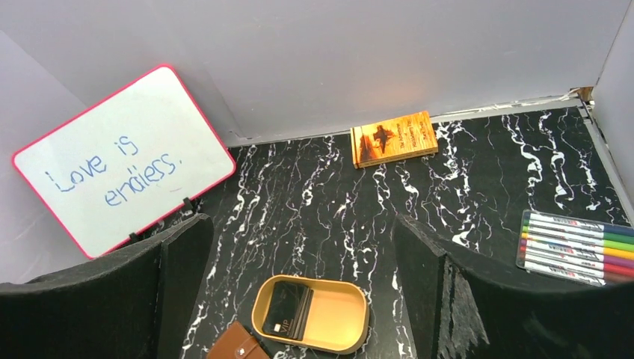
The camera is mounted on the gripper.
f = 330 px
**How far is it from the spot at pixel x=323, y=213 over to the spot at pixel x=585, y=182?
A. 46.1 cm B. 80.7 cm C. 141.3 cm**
A

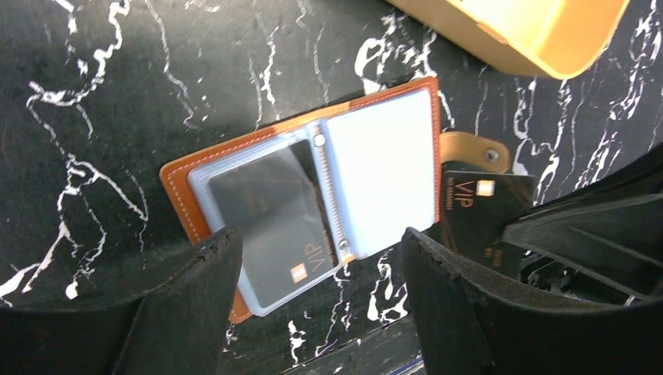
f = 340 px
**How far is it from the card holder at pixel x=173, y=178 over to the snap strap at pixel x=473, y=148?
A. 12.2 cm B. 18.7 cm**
B

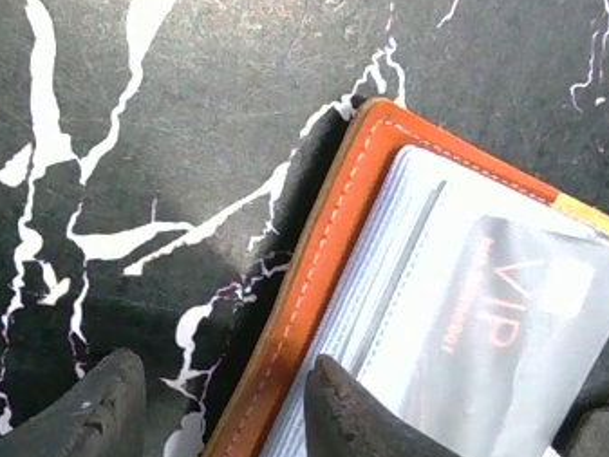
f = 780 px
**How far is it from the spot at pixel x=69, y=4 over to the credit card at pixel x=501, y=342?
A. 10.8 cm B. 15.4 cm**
A

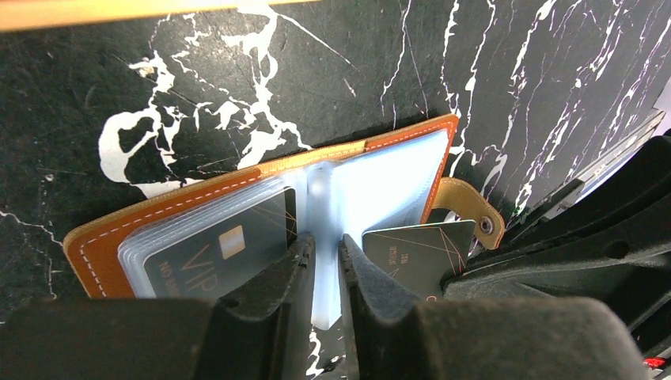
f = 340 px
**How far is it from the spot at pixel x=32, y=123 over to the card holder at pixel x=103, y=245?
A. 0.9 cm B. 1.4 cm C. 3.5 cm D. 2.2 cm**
C

